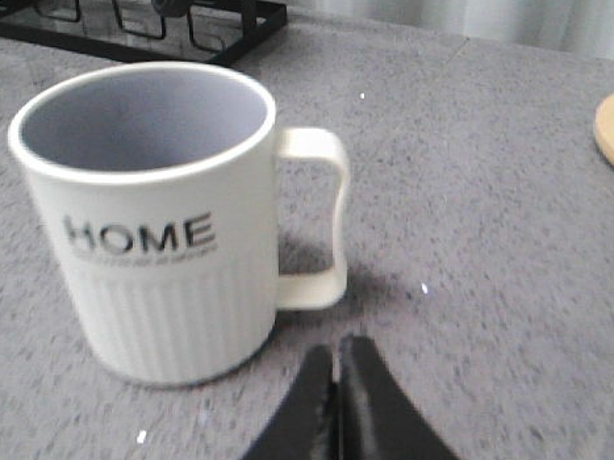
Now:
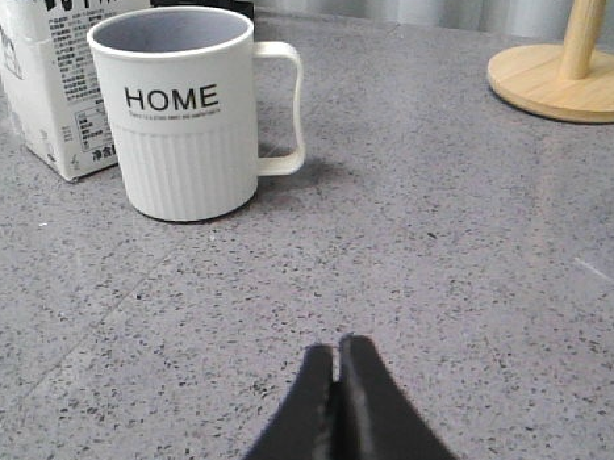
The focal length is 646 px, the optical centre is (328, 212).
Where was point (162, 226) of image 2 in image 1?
[130, 393]
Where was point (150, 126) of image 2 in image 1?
[106, 272]
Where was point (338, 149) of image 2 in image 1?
[391, 248]
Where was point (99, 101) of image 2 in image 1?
hidden
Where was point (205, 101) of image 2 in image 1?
[193, 239]
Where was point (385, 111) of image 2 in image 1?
[455, 180]
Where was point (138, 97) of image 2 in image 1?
[86, 233]
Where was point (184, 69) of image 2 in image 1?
[158, 197]
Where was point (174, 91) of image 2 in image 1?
[141, 228]
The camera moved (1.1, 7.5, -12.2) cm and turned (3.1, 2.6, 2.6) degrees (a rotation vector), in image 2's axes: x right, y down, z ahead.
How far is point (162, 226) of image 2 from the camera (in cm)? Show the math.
Match in image 1: (130, 393)
Lens distortion: small
With the camera's turn undone = (130, 393) rotated by (-3.1, -2.6, -2.6) degrees = (103, 444)
Shift in y = 444 − 226 = 218 px
Pixels from centre = 444 − 212 = 232 px
Depth = (focal length × move down − pixels from centre × move ahead) / shift = (646 × 7.5 − 232 × (-12.2)) / 218 = (4845 − (-2830.4)) / 218 = 7675.4 / 218 = 35.2 cm
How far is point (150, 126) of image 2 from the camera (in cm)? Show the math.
Match in image 1: (106, 272)
Lens distortion: small
With the camera's turn undone = (106, 272) rotated by (-3.1, -2.6, -2.6) degrees = (75, 320)
Shift in y = 320 − 126 = 194 px
Pixels from centre = 320 − 212 = 108 px
Depth = (focal length × move down − pixels from centre × move ahead) / shift = (646 × 7.5 − 108 × (-12.2)) / 194 = (4845 − (-1317.6)) / 194 = 6162.6 / 194 = 31.8 cm
